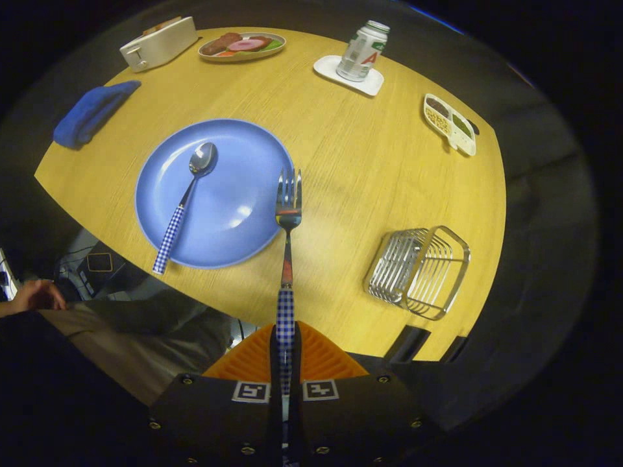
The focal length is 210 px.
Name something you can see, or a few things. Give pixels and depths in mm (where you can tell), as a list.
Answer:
- tabletop [361, 168]: 292 mm
- fork [287, 215]
- plate [171, 194]: 229 mm
- holder [418, 270]: 179 mm

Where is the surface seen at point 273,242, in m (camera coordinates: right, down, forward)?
(-0.047, 0.012, 0.259)

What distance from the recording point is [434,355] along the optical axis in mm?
303

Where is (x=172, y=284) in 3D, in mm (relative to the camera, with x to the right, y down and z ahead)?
(-182, 77, 231)

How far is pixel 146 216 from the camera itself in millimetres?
209

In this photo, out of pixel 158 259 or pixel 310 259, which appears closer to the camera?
pixel 158 259

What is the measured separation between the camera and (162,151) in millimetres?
208

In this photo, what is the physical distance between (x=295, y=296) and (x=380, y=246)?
0.139 meters

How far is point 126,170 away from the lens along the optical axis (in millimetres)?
222

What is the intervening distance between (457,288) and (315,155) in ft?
0.875

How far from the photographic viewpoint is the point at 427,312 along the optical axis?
0.299 m

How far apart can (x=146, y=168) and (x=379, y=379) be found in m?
0.321

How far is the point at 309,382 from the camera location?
0.214 ft

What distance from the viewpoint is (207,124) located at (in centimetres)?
22.2

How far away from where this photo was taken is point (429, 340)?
11.81 inches

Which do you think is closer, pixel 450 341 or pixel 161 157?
pixel 161 157

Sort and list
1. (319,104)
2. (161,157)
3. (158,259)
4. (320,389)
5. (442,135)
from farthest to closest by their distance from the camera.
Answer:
(442,135), (319,104), (161,157), (158,259), (320,389)

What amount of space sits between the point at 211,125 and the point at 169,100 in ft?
0.546
